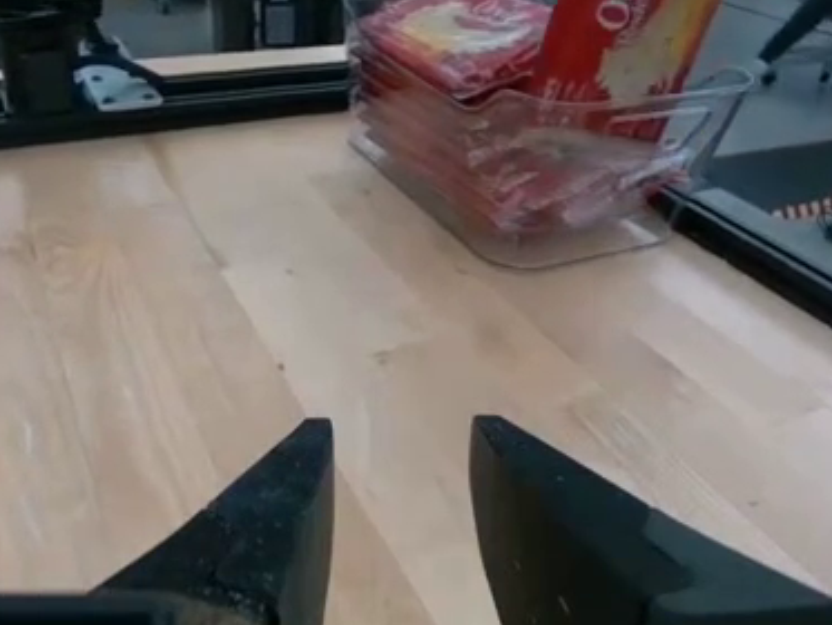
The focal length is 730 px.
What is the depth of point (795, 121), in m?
3.27
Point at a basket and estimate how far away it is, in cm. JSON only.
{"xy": [536, 172], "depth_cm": 41.2}
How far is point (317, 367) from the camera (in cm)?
34.5
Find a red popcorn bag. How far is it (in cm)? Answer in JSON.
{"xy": [462, 30], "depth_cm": 41.3}
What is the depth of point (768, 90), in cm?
361.6
